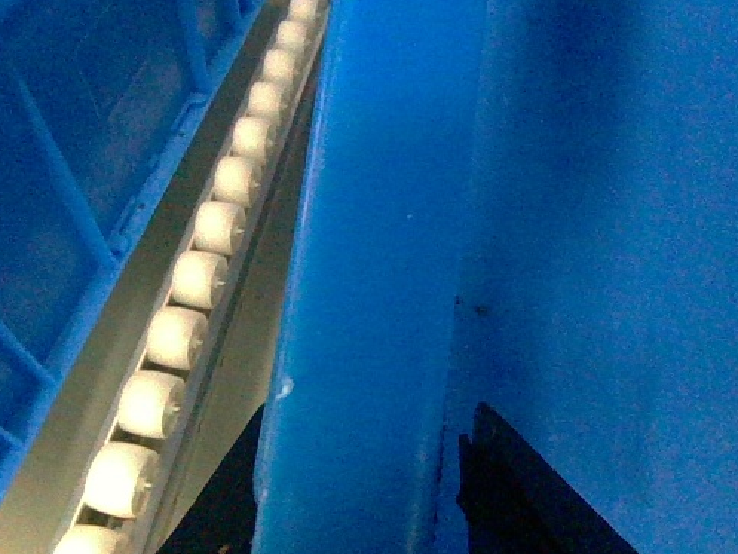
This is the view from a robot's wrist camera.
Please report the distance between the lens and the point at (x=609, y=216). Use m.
Roughly 0.226 meters.
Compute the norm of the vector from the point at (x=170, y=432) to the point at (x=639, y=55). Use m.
Roughly 0.263 meters.
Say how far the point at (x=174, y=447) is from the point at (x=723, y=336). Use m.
Roughly 0.236 meters.
